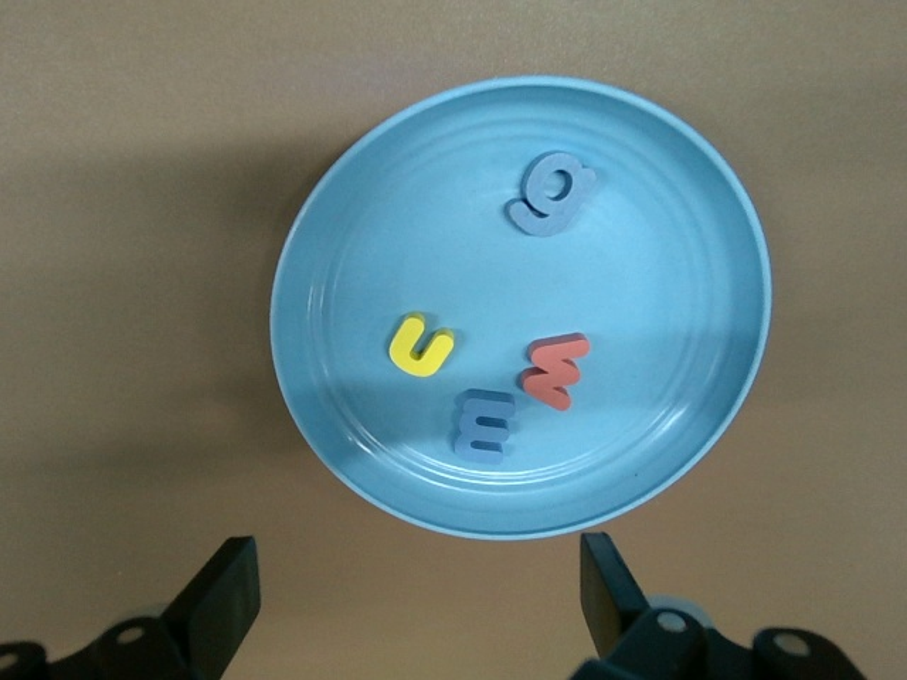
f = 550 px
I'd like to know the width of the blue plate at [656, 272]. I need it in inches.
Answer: About 7.6 in, judging by the image.
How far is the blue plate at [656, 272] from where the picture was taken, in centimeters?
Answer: The blue plate at [656, 272] sits about 22.8 cm away.
